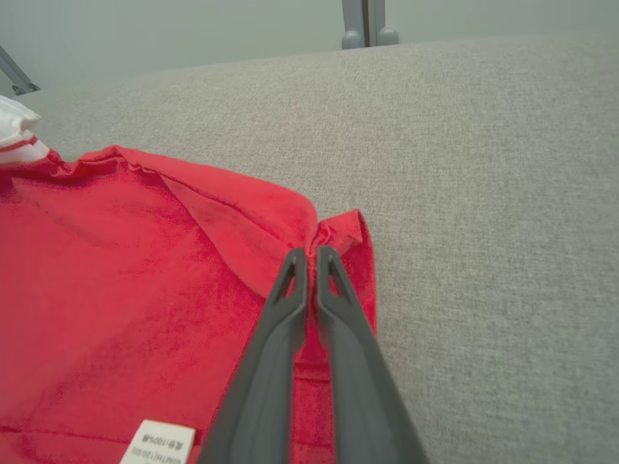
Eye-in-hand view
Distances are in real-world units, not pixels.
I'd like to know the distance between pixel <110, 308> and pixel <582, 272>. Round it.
Roughly 23 centimetres.
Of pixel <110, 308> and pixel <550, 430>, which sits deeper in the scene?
Pixel <110, 308>.
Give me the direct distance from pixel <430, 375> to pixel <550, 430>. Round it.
Roughly 4 centimetres.
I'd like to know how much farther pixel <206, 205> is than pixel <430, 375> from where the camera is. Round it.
Roughly 4 centimetres.
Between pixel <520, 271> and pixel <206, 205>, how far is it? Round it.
Roughly 15 centimetres.
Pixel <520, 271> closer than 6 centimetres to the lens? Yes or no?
No.
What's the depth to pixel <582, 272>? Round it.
Roughly 14 centimetres.
